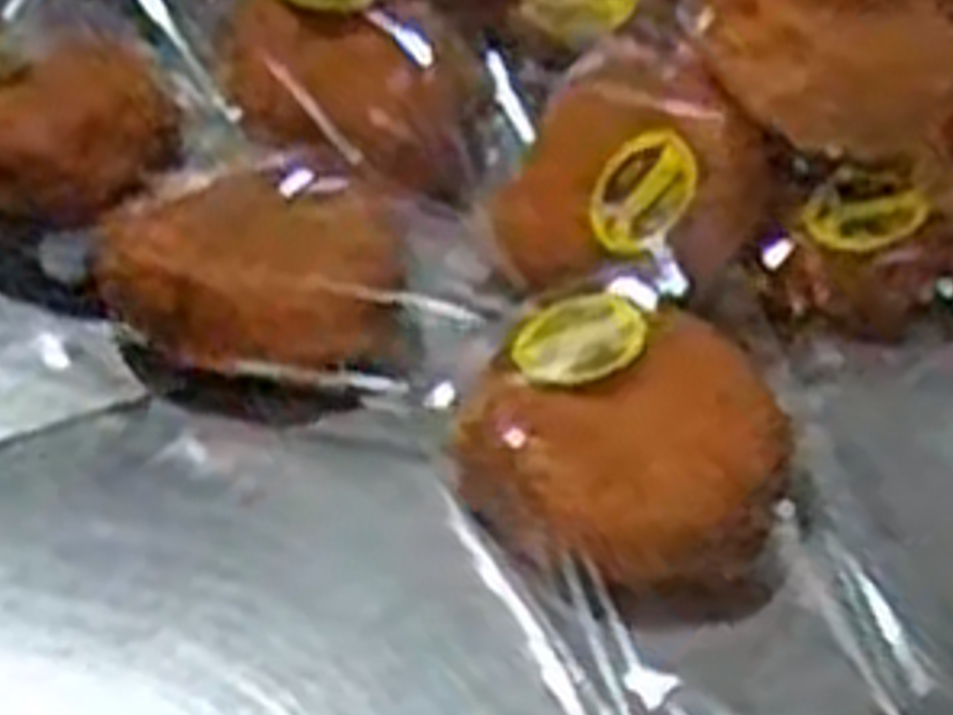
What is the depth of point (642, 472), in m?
0.680
